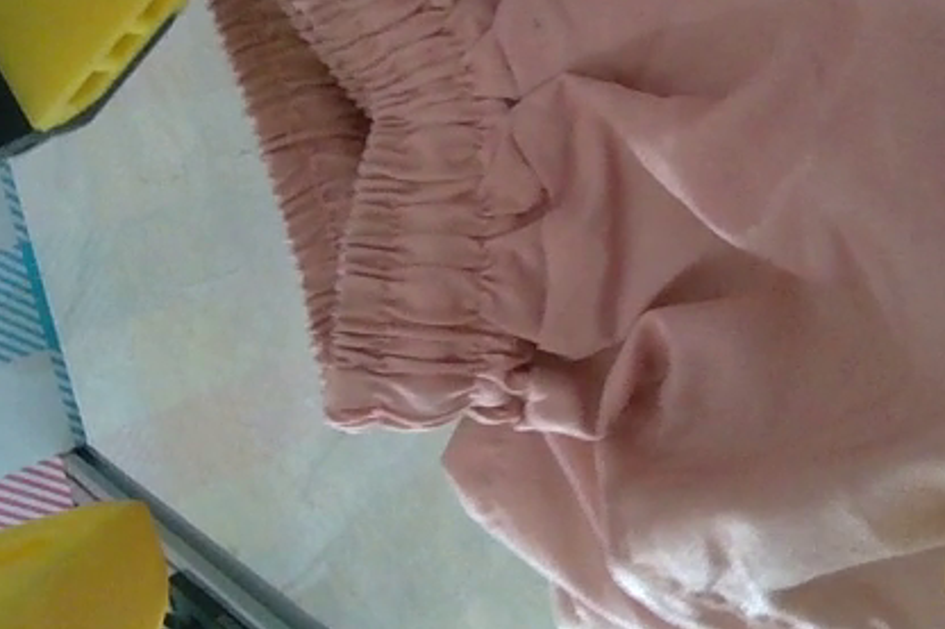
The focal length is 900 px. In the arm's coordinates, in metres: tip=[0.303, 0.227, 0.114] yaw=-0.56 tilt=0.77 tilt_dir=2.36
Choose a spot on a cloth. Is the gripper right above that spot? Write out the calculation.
Cloth: pixel (800, 164)
Going straight down, the gripper lands at: (793, 377)
Gap right in the image ≈ -0.005 m
Gap up in the image ≈ 0.030 m
Image right, in the arm's axes = (cos(yaw), sin(yaw)) = (cos(-0.56), sin(-0.56)) = (0.847, -0.531)
Image up, in the arm's axes = (-sin(yaw), cos(yaw)) = (0.531, 0.847)
Move = gap right · image right + gap up · image up = -0.005 · (0.847, -0.531) + 0.030 · (0.531, 0.847) = (0.012, 0.028) m
Goal = tip + move = (0.303, 0.227) + (0.012, 0.028) = (0.315, 0.255) m
Distance to move = √(0.012² + 0.028²) = 0.030 m
Lined up (within 0.02 m)? 0.030 ≥ 0.02, so no
